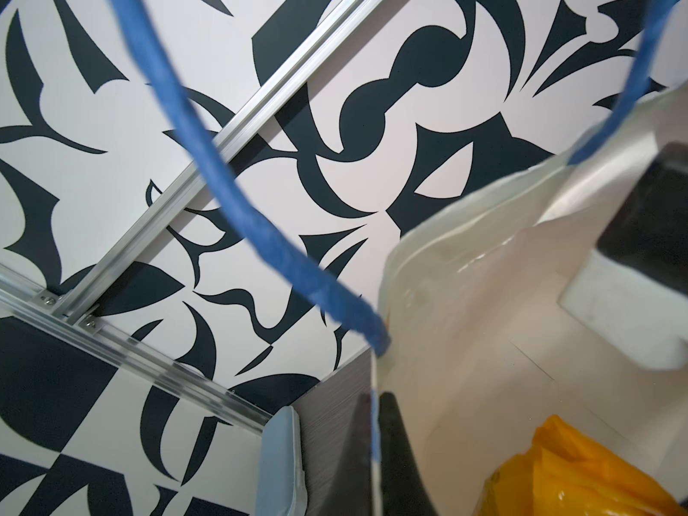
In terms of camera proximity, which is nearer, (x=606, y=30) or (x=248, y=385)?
(x=606, y=30)

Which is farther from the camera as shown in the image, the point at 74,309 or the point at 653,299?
the point at 74,309

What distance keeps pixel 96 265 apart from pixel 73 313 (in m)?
0.077

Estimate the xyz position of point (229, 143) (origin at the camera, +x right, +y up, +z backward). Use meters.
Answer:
(-0.144, 0.139, -0.381)

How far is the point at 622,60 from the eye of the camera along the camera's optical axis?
0.387 metres

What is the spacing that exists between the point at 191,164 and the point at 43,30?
0.178 meters

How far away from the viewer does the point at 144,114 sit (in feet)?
1.226

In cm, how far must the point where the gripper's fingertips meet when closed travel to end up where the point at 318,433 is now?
48.0

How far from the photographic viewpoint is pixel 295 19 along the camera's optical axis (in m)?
0.343

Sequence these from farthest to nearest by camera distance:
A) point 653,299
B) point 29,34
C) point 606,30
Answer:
point 606,30 > point 29,34 > point 653,299

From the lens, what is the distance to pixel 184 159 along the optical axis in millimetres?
400

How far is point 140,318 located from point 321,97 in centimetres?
43.1

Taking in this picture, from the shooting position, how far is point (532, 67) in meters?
0.386

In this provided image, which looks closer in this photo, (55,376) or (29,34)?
(29,34)

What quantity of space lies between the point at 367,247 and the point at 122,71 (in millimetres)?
376

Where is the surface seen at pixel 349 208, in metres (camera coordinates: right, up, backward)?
(0.012, 0.075, -0.458)

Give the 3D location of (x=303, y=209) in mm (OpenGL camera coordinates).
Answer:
(-59, 71, -450)

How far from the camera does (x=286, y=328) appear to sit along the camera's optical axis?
0.546 m

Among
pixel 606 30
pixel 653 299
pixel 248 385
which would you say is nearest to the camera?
pixel 653 299

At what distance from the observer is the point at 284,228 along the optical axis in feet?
1.508

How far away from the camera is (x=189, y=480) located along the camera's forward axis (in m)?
0.495

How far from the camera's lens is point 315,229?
467mm

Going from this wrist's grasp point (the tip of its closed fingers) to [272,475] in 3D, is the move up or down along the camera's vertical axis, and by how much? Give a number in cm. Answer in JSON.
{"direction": "down", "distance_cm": 27.5}

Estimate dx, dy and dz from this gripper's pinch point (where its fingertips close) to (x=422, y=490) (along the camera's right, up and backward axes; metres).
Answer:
(0.007, 0.002, 0.036)

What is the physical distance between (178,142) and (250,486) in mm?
560

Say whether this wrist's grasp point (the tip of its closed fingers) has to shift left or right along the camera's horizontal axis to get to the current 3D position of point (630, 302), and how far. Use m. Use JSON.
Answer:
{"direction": "right", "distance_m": 0.060}

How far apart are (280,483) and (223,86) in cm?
53.2
